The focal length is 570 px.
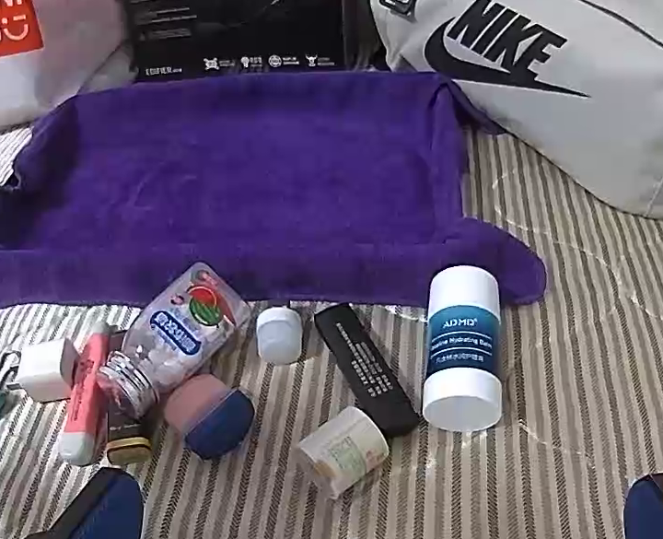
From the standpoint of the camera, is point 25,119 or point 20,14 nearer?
point 20,14

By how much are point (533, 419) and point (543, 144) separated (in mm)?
205

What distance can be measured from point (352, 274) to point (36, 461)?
196 mm

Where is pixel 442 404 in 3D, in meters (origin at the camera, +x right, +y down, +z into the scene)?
(0.048, 0.059, 0.239)

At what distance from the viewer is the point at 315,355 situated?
0.289 metres

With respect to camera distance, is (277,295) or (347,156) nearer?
(277,295)

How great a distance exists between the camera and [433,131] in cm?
38.6

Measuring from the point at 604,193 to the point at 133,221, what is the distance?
321 millimetres

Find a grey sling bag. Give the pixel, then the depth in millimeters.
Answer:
[641,54], 283 millimeters

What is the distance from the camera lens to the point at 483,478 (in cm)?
23.4

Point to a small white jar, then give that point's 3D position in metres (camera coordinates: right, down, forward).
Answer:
(343, 451), at (0.004, 0.074, 0.224)

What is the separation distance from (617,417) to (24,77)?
0.545 m

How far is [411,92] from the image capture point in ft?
1.371

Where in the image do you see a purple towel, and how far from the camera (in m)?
[226, 183], 0.393 m

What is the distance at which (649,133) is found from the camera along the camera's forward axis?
0.298m

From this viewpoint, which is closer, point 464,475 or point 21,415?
point 464,475

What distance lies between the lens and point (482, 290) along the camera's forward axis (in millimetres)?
268

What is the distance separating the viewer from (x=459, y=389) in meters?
0.236

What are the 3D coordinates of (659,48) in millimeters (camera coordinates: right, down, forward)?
(187, -134, 274)

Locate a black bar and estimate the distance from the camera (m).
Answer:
[366, 369], 0.268 m

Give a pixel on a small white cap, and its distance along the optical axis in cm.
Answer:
(279,333), 27.8 cm

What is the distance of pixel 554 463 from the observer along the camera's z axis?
235 millimetres
